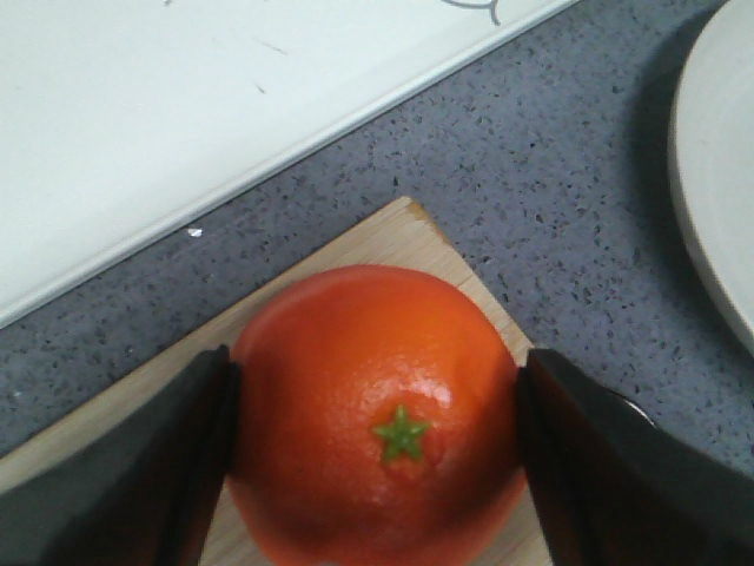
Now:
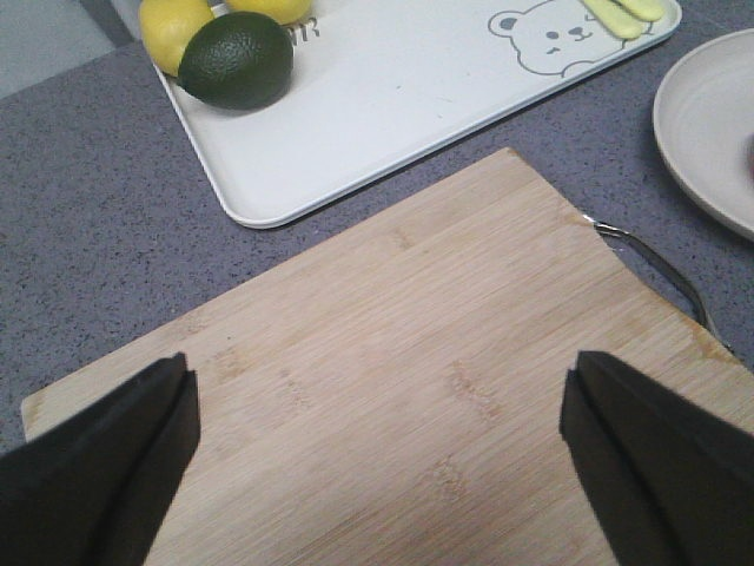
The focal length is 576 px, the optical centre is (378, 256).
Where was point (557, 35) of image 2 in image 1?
out of view
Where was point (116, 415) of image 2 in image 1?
on the gripper
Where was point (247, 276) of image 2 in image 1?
out of view
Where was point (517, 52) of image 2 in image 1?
out of view
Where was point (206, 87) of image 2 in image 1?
out of view
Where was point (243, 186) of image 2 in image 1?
out of view
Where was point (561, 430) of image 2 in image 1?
on the gripper
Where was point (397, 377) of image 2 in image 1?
out of view
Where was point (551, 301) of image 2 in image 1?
out of view
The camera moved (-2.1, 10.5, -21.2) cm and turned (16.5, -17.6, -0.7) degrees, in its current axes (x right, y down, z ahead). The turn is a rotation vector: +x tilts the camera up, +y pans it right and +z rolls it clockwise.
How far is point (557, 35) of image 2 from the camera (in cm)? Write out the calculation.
Same point in image 1: out of view, so can't triangulate
Estimated depth: about 45.9 cm
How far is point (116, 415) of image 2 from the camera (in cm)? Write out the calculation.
Same point in image 1: it moves with the camera, so can't triangulate
Estimated depth: about 8.4 cm
